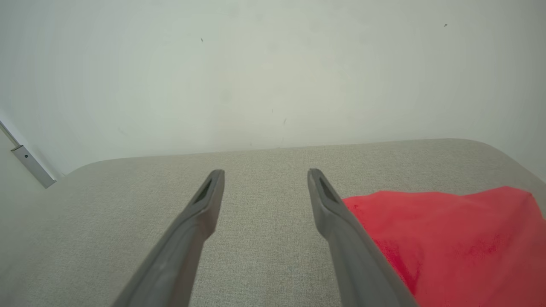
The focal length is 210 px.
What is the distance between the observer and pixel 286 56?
51.7cm

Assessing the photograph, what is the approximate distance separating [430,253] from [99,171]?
0.66 metres

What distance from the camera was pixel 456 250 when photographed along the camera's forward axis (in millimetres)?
154

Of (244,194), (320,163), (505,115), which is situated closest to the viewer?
(244,194)

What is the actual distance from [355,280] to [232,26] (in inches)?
22.28

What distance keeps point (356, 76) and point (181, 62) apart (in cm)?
45.9

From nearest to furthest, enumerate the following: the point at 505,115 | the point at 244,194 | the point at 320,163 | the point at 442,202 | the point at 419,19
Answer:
the point at 442,202
the point at 244,194
the point at 320,163
the point at 419,19
the point at 505,115

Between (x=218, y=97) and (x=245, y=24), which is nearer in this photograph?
(x=245, y=24)

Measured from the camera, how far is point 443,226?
0.17m

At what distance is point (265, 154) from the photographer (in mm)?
460

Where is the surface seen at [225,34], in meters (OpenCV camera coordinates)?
(-0.114, -0.289, 0.509)

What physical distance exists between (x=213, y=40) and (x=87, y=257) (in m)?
0.50

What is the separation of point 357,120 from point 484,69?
306 millimetres

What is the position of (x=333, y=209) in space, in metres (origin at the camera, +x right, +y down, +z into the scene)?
(0.024, 0.022, 0.081)

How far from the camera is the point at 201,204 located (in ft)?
0.27

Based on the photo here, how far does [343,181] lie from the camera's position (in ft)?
1.12

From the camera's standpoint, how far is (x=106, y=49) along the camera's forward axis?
569 mm

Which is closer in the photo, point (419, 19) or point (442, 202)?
point (442, 202)

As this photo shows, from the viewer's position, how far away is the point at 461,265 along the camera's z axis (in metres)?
0.15

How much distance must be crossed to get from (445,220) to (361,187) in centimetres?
14.9

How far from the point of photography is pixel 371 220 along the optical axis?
0.20 m

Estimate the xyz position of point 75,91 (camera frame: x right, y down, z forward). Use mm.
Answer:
(-644, -199, 660)

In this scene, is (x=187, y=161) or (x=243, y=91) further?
(x=243, y=91)
